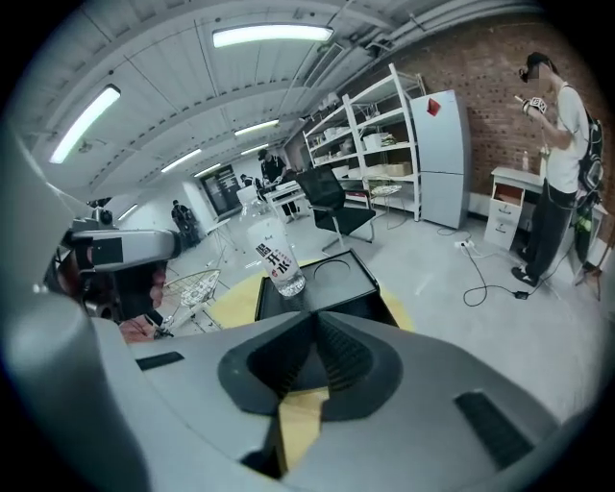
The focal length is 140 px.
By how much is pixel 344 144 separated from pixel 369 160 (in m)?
0.628

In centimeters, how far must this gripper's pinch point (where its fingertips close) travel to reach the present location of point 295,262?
18.0

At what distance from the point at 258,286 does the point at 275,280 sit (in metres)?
0.246

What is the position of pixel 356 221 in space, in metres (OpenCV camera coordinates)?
(0.435, -0.181, 1.313)

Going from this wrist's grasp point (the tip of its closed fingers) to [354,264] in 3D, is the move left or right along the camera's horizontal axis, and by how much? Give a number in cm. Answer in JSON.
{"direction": "right", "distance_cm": 10.7}

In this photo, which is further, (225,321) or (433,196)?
(433,196)

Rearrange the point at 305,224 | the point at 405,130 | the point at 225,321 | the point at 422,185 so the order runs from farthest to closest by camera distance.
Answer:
the point at 305,224 > the point at 405,130 > the point at 422,185 > the point at 225,321

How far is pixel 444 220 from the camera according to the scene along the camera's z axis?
54.44 inches

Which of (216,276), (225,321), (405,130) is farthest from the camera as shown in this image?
(405,130)

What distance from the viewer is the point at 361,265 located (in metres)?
0.304

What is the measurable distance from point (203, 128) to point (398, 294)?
192.10 inches

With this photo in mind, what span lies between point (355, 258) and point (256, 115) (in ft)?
15.665

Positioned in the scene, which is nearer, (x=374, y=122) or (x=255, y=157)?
(x=374, y=122)

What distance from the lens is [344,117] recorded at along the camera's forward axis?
2478 millimetres

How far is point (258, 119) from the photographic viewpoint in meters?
3.447

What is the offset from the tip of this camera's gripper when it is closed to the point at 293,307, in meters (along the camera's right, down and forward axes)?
(-0.026, 0.077, 0.163)

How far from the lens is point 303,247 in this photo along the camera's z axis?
2.137 meters

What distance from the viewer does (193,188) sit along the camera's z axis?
4972 mm

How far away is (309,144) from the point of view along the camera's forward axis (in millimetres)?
3609

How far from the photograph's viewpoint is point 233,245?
3.039 meters

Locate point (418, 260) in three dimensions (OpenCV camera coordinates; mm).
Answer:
(1057, 198, 1223)

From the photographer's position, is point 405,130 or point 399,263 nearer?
point 399,263

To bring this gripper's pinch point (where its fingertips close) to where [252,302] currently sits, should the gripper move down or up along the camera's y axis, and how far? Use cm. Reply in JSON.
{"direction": "down", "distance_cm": 14.2}

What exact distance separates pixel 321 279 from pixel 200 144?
5430mm

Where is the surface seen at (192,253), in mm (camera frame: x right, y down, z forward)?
(-3403, 360, 3509)

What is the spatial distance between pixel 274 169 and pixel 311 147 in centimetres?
171.8

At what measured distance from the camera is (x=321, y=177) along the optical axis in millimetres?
1535
